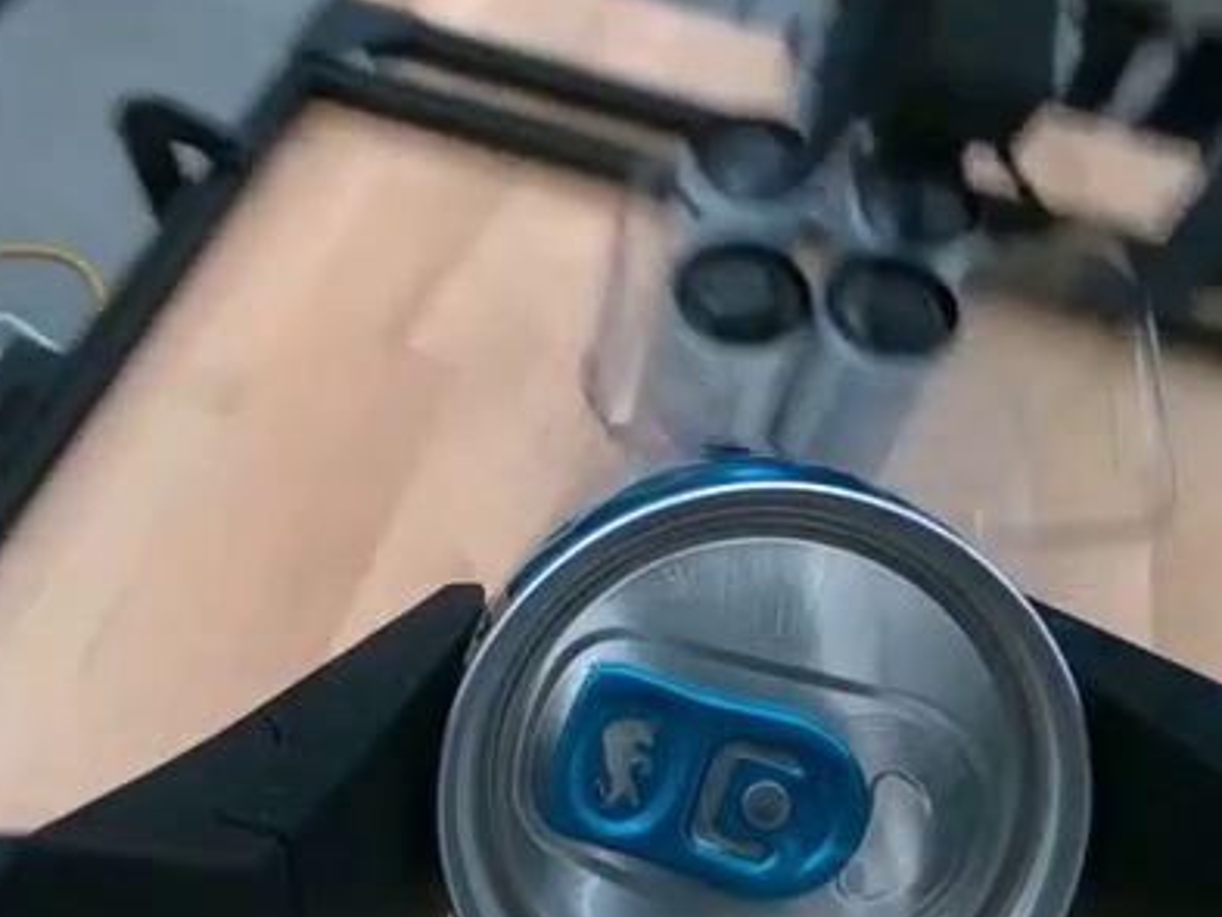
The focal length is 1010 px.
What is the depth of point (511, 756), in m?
0.08
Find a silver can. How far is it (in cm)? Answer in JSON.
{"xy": [729, 340], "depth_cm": 36.9}
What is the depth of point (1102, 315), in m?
0.62
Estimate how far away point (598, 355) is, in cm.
55.2
